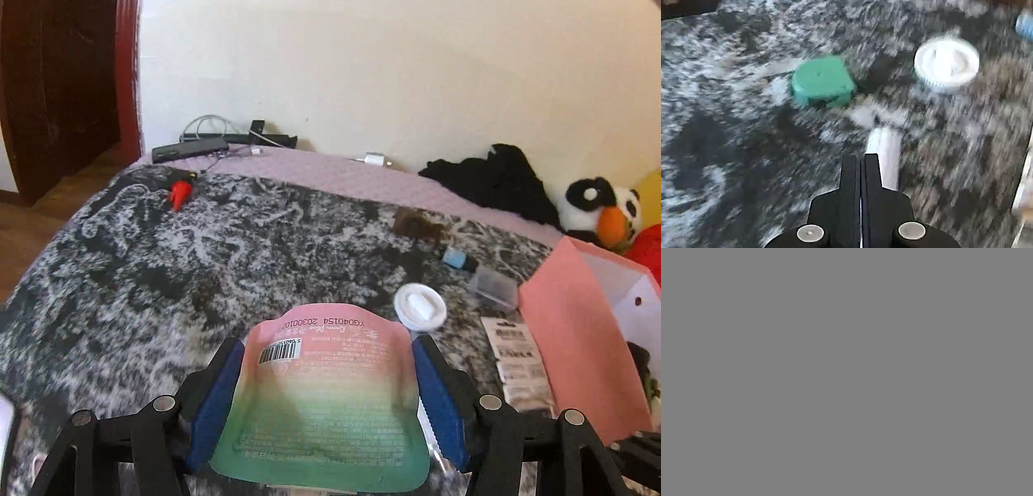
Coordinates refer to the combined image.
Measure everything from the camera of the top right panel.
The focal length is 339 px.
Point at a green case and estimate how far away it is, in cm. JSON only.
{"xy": [823, 82], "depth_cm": 32.4}
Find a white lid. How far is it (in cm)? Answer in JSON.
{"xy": [947, 62], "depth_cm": 31.9}
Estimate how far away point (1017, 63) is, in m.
0.34
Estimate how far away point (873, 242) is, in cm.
7.8
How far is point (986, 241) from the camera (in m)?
0.22
